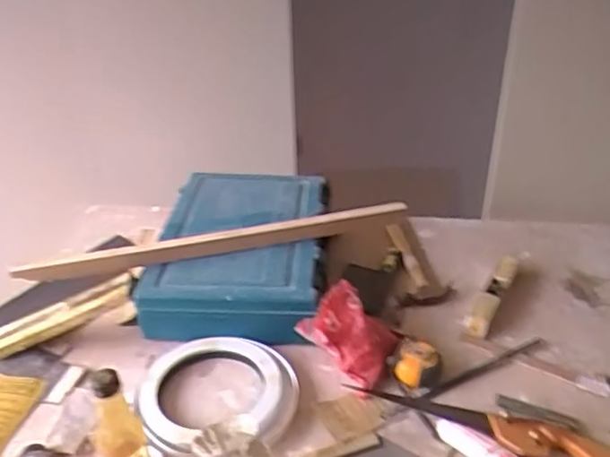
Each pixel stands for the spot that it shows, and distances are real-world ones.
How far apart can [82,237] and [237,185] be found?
1.578 feet

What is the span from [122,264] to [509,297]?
2.176 ft

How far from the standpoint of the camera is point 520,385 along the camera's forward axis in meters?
0.881

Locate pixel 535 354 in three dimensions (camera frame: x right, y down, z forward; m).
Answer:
(0.360, 0.197, 0.925)

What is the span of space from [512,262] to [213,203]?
1.875ft

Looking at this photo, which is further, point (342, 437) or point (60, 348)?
point (60, 348)

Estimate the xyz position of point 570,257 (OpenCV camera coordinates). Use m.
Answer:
(0.497, 0.055, 1.112)

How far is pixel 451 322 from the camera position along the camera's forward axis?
98.1 centimetres

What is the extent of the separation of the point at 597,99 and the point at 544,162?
0.193 m

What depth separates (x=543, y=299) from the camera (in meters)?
1.038

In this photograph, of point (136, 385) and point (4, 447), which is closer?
point (4, 447)

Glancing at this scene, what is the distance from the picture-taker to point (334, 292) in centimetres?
89.7

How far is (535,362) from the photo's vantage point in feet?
2.981

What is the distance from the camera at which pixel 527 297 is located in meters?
1.041

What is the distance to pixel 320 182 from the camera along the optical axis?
1207 millimetres

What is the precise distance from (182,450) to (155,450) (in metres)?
0.035

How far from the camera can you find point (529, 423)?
0.799 metres

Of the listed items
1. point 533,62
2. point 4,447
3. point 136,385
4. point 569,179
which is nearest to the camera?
point 4,447

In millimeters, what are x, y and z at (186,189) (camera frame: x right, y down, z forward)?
(-236, -77, 1177)

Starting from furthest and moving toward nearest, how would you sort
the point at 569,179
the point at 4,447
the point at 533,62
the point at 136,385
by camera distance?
the point at 569,179
the point at 533,62
the point at 136,385
the point at 4,447

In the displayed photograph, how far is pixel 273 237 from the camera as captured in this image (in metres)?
1.006

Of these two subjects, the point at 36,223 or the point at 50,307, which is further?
the point at 36,223

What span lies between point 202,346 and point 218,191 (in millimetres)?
368
